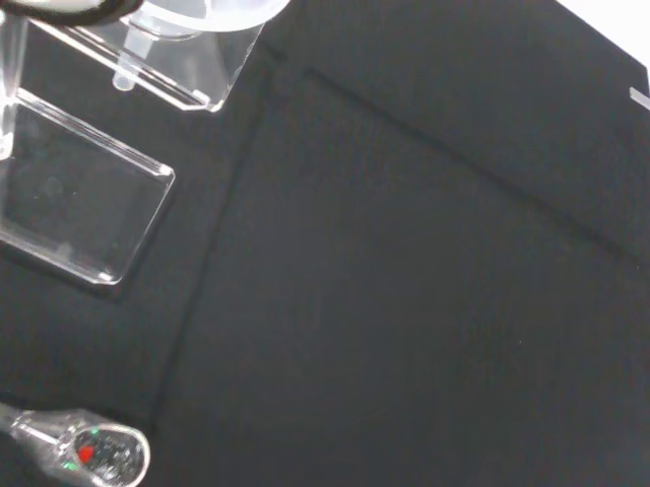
Not the pixel distance, the real one: how far is the base plate at (76, 203) from the point at (34, 396)? (Unit: inches) Number only. Answer: 4.8
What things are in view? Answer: There are clear plastic plates, a whitish translucent round piece with a stem, and a clear glassy object with a red spot, all over a black surface.
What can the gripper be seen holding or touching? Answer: Nothing that can be seen
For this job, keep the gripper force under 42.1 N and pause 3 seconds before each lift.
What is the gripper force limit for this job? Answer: 42.1 N
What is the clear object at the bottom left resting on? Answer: It is resting on a dark, creased surface.
